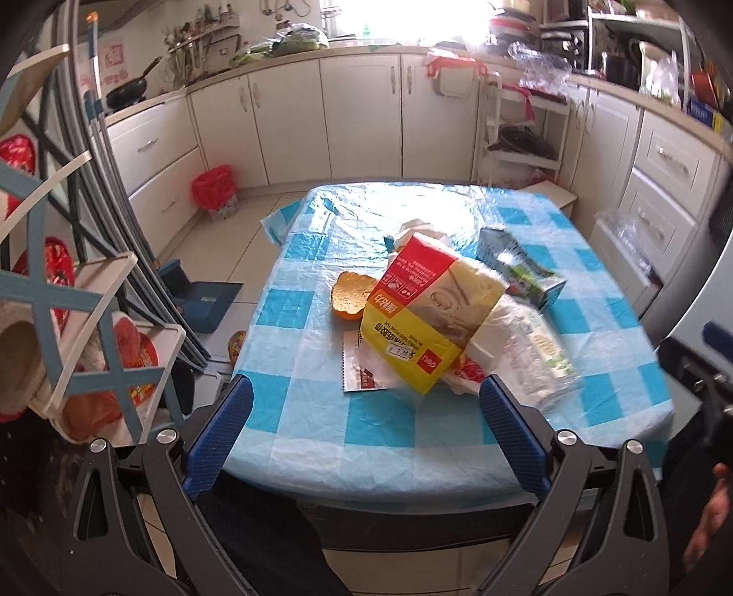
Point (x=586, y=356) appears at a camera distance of 23 cm.
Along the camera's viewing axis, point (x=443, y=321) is 21 cm out.
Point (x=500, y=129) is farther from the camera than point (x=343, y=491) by 84 cm.
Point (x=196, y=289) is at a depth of 92 cm.
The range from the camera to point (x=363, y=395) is 23 cm.
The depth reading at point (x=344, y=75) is 98 cm.
